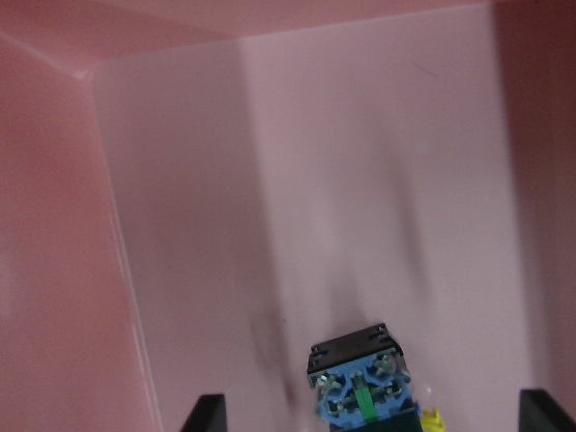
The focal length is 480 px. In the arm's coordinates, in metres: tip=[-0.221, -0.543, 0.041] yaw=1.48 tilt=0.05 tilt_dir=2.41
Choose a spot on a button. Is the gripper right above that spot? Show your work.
Button: pixel (363, 394)
Where the gripper would land: (366, 386)
Error right in the picture ≈ -0.001 m
Error up in the picture ≈ -0.002 m
Picture right, in the arm's axes = (cos(yaw), sin(yaw)) = (cos(1.48), sin(1.48)) = (0.091, 0.996)
Picture up, in the arm's axes = (-sin(yaw), cos(yaw)) = (-0.996, 0.091)
Move = error right × picture right + error up × picture up = -0.001 × (0.091, 0.996) + (-0.002) × (-0.996, 0.091) = (0.002, -0.001) m
Target = tip + move = (-0.221, -0.543) + (0.002, -0.001) = (-0.219, -0.544) m
Length of the move = √(0.002² + (-0.001)²) = 0.002 m
Lined up (within 0.02 m)? 0.002 < 0.02, so yes
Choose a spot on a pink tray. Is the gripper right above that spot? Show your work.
Pink tray: pixel (61, 239)
Where the gripper would land: (366, 386)
Error right in the picture ≈ -0.100 m
Error up in the picture ≈ 0.057 m
Picture right, in the arm's axes = (cos(yaw), sin(yaw)) = (cos(1.48), sin(1.48)) = (0.091, 0.996)
Picture up, in the arm's axes = (-sin(yaw), cos(yaw)) = (-0.996, 0.091)
Move = error right × picture right + error up × picture up = -0.100 × (0.091, 0.996) + 0.057 × (-0.996, 0.091) = (-0.066, -0.094) m
Target = tip + move = (-0.221, -0.543) + (-0.066, -0.094) = (-0.287, -0.637) m
Length of the move = √((-0.066)² + (-0.094)²) = 0.115 m
Lined up (within 0.02 m)? 0.115 ≥ 0.02, so no
